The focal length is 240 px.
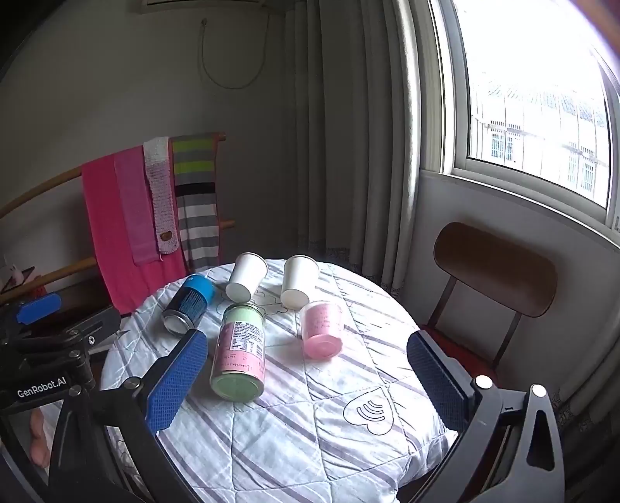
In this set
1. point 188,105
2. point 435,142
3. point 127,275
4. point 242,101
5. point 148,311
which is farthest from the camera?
point 242,101

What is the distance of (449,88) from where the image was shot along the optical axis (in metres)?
0.562

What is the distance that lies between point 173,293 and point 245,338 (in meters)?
0.279

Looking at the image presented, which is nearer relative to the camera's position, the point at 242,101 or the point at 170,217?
the point at 170,217

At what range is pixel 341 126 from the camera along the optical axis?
914mm

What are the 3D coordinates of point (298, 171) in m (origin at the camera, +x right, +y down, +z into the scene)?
(-0.032, -0.512, 1.240)

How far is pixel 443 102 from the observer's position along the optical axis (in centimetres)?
58.3

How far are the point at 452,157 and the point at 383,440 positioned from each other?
910mm

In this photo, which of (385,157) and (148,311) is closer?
(148,311)

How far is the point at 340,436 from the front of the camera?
20.9cm

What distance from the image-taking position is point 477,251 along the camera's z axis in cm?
57.0

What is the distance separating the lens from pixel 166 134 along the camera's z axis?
1027 mm

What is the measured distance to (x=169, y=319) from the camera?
12.96 inches

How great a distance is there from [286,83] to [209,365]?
160.2 cm

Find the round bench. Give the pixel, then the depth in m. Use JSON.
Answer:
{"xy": [310, 444], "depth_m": 0.202}

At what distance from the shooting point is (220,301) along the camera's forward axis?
44.0cm

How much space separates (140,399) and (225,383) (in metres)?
0.200

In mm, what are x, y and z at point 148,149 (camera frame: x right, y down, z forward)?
(-696, -520, 805)
